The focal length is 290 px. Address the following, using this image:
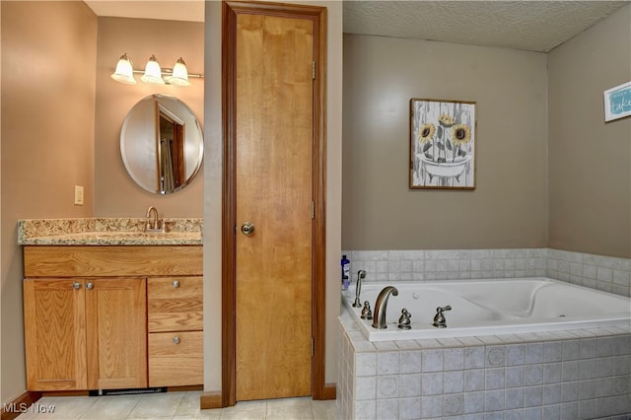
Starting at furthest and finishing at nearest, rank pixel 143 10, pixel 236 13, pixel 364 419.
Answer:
pixel 143 10
pixel 236 13
pixel 364 419

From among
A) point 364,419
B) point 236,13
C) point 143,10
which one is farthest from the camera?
point 143,10

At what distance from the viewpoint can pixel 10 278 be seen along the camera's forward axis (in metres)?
1.49

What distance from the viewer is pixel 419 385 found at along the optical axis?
4.06 feet

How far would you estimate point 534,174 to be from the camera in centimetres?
231

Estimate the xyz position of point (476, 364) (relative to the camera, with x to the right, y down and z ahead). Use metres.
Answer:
(0.71, 0.68, 1.27)

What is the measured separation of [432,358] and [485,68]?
2185 mm

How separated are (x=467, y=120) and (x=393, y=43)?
31.9 inches

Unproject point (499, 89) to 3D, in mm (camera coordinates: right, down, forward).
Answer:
(1452, -954, 2266)

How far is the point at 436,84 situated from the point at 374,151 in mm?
716

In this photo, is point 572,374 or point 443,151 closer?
point 572,374

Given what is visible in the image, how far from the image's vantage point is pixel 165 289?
1.63 metres

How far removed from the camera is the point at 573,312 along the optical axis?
188 cm

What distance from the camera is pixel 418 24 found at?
1995 mm

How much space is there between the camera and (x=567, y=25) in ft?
6.47

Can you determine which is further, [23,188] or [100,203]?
[100,203]

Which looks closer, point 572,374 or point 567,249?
point 572,374

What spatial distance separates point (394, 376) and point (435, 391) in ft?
0.65

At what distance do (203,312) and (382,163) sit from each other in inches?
61.1

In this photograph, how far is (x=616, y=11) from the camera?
182 centimetres

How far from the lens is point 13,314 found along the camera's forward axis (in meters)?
1.50

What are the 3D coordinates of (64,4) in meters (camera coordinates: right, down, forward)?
(-1.60, -1.31, 1.83)

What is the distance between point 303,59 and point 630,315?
2162 millimetres
